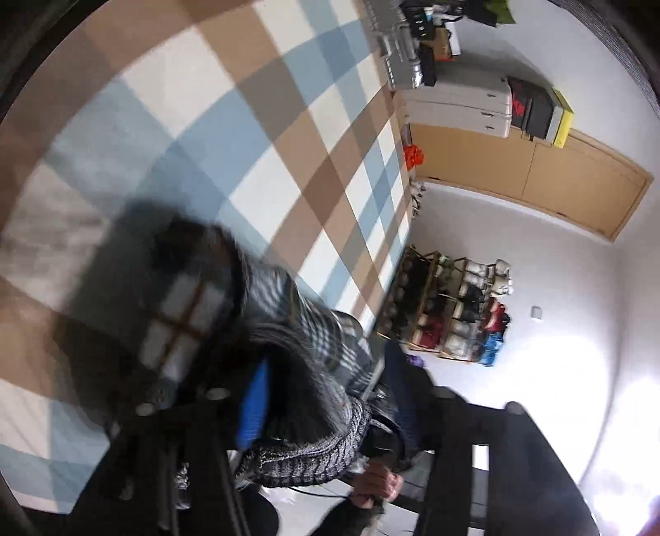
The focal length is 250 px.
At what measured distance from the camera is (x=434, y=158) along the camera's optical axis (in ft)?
6.42

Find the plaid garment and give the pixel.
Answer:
[289,322]

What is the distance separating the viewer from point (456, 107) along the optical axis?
0.99 meters

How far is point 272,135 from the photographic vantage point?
18.9 centimetres

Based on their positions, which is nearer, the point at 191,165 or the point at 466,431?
the point at 466,431

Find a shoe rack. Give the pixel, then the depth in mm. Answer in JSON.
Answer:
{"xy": [450, 309], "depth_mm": 1569}

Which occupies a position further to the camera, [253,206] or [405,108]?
[405,108]

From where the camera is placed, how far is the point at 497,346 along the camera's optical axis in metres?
1.32

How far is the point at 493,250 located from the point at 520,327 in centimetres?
71.0

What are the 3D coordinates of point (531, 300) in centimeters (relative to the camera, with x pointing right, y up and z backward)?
(167.0, -16.1, -158.7)

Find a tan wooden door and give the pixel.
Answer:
(536, 173)

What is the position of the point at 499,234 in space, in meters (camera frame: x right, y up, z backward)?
(1.555, 0.416, -1.899)

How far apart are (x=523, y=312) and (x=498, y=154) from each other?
1.28 meters

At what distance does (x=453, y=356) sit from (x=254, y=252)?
1565 mm

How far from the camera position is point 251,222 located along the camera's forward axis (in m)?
0.20

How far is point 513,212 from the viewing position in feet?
6.24

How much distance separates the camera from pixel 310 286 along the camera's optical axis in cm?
31.5

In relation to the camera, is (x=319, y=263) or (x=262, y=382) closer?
(x=262, y=382)

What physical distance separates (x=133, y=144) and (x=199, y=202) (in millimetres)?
67

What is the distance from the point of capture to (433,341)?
1528 millimetres
